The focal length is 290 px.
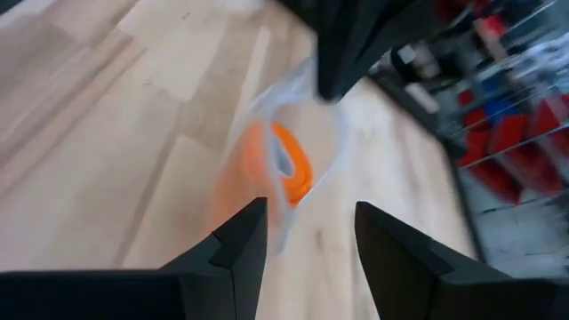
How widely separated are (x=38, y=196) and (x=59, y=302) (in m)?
0.181

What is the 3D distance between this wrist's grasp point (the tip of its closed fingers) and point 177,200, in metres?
0.149

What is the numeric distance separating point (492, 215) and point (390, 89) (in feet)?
11.851

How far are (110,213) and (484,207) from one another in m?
4.050

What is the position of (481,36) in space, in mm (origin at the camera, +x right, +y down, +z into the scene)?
(2176, -1397, 3190)

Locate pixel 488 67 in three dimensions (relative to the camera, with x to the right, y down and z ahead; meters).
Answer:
(2.170, -1.019, 3.069)

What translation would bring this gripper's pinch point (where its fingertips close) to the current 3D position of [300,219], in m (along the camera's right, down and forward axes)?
(0.003, 0.041, 0.190)

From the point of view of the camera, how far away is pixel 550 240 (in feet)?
10.486

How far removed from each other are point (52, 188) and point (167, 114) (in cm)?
10.4

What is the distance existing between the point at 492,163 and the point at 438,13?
3.187 metres

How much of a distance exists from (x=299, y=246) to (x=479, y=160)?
2.983 meters

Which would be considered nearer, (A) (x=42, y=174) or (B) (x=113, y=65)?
(A) (x=42, y=174)

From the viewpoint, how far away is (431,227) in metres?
0.482

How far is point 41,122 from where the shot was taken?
186 mm

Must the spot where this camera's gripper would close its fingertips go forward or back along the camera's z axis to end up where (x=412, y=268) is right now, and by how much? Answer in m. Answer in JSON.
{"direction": "back", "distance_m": 0.043}

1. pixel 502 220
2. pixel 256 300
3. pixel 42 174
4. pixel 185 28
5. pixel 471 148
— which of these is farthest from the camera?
pixel 502 220

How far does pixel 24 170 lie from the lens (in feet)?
0.559

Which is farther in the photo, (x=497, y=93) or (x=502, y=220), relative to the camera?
(x=502, y=220)

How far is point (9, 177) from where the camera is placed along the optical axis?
165 mm

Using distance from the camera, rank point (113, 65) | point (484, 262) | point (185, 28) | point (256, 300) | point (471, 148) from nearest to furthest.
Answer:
1. point (256, 300)
2. point (113, 65)
3. point (185, 28)
4. point (484, 262)
5. point (471, 148)

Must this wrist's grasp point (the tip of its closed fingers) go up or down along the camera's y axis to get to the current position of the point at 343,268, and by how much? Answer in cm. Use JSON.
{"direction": "down", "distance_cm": 9.5}

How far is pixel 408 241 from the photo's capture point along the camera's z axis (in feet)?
0.238

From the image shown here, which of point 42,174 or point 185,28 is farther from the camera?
point 185,28

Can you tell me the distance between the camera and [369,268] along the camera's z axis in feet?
0.295

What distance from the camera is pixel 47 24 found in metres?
0.217

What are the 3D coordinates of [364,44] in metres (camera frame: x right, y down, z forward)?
(0.040, -0.061, 0.147)

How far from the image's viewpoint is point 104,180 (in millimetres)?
196
